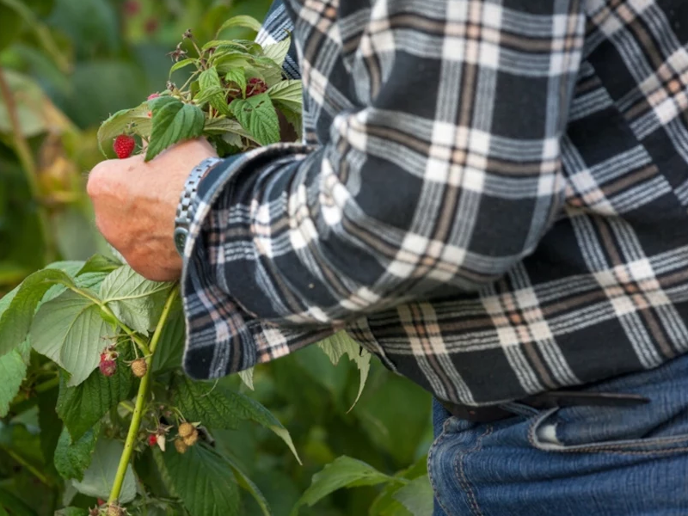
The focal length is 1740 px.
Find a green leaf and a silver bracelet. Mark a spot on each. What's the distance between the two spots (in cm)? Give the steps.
Green leaf: pixel (224, 408), depth ≈ 142.6 cm
Silver bracelet: pixel (187, 203), depth ≈ 119.5 cm
Offset across the image ≈ 16.6 cm
Depth offset = 142.6 − 119.5 = 23.1 cm
Straight-line distance = √(offset across the image² + depth offset²) = √(16.6² + 23.1²) = 28.4 cm
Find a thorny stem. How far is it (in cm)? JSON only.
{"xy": [139, 401], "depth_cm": 136.4}
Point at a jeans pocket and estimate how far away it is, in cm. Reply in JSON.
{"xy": [618, 437], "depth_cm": 114.6}
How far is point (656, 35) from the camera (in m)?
1.095
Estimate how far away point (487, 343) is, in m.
1.169
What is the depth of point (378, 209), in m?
1.070
